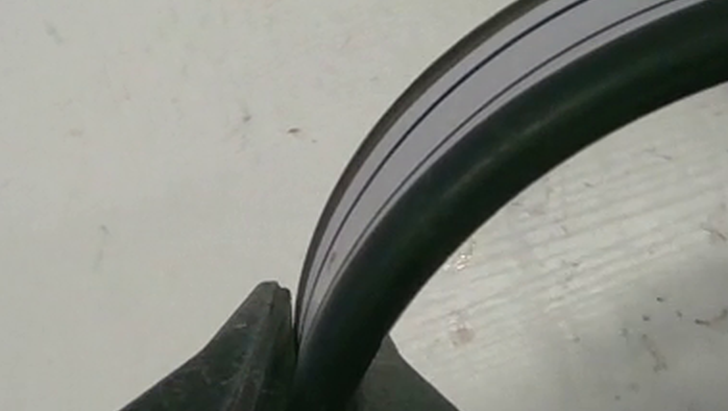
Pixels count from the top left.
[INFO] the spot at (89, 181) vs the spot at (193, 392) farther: The spot at (89, 181)
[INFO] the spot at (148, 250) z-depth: 41.1 cm
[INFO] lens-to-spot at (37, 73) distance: 45.1 cm
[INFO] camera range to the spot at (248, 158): 39.7 cm
